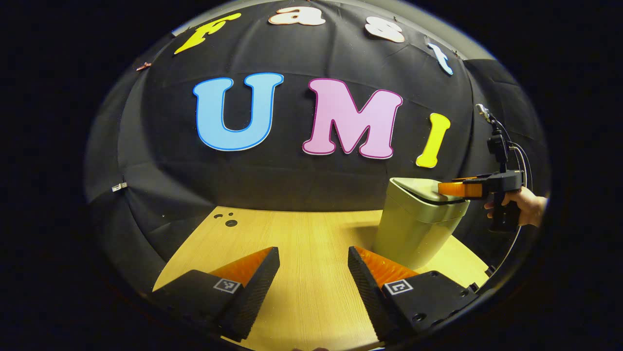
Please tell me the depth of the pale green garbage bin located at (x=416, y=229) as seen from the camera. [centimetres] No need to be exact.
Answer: About 27 cm.
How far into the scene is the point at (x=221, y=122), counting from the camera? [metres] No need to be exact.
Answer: The point at (x=221, y=122) sits about 0.43 m away.
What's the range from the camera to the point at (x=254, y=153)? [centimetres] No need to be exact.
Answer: Roughly 51 cm from the viewpoint.
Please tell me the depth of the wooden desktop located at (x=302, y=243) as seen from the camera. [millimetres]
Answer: Close to 497 mm.
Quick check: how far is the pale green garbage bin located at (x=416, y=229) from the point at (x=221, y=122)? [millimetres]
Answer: Estimated: 659 mm.
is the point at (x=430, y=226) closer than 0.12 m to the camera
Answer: no
